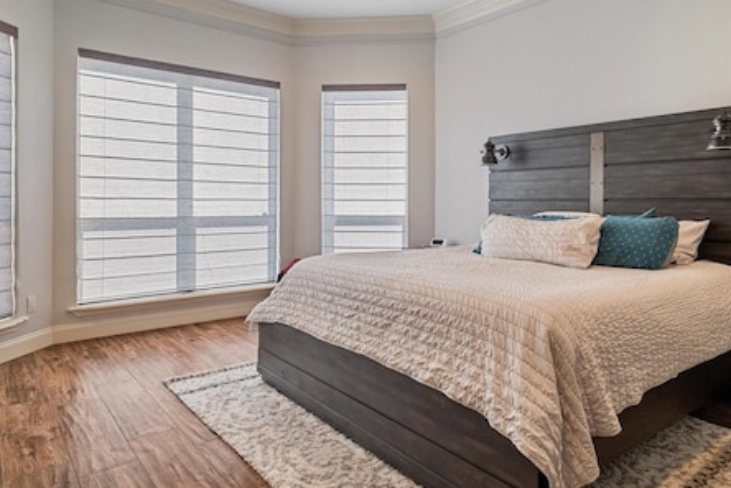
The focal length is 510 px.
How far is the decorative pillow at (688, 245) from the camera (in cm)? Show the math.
Edge pixels: (694, 220), (685, 265)
Physical size: about 25.8 cm
Apparent size = sqrt((694 - 685)^2 + (265 - 220)^2) = 46 px
Depth = focal length * physical size / apparent size = 510 * 25.8 / 46 = 286.0 cm
